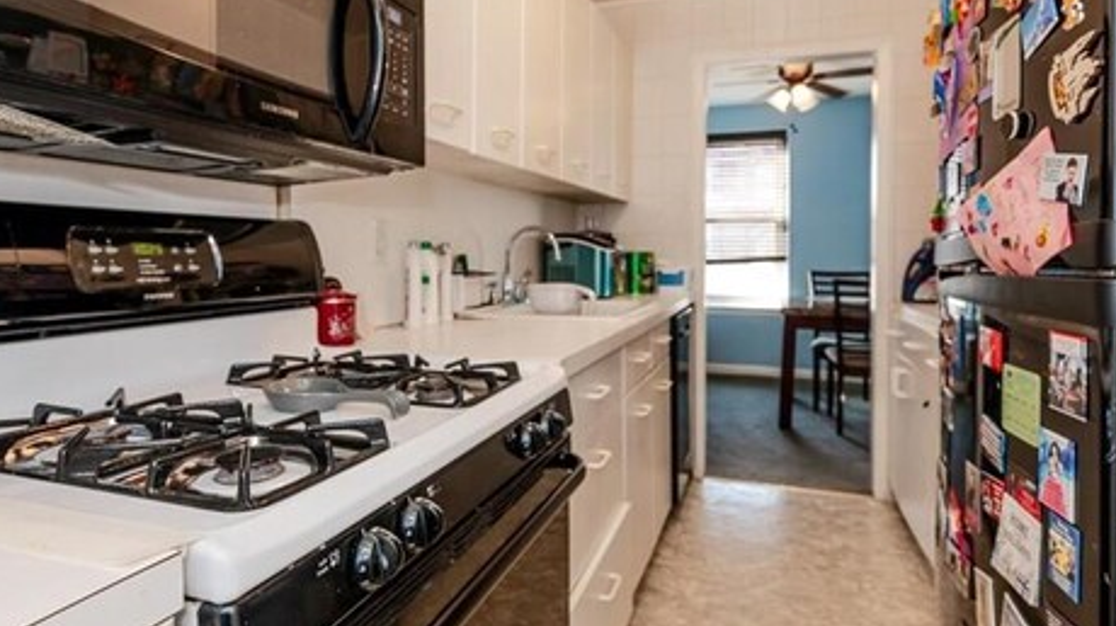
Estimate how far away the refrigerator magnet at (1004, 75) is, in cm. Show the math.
Opposite edges: (1003, 23), (1005, 115)
Actual size ≈ 12.8 cm
Apparent size = √((1005 - 1003)² + (115 - 23)²) = 92 px
Focal length ≈ 670 px
Depth = focal length × actual size / apparent size = 670 × 12.8 / 92 = 93.2 cm
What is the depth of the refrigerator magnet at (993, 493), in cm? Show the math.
Opposite edges: (995, 476), (988, 517)
Actual size ≈ 6.0 cm
Apparent size = √((995 - 988)² + (517 - 476)²) = 42 px
Depth = focal length × actual size / apparent size = 670 × 6.0 / 42 = 95.7 cm
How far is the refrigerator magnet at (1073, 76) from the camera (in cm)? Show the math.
Opposite edges: (1087, 31), (1075, 123)
Actual size ≈ 10.6 cm
Apparent size = √((1087 - 1075)² + (123 - 31)²) = 93 px
Depth = focal length × actual size / apparent size = 670 × 10.6 / 93 = 76.4 cm
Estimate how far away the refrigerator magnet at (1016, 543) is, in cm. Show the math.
Opposite edges: (1003, 493), (1035, 606)
Actual size ≈ 15.5 cm
Apparent size = √((1035 - 1003)² + (606 - 493)²) = 117 px
Depth = focal length × actual size / apparent size = 670 × 15.5 / 117 = 88.8 cm
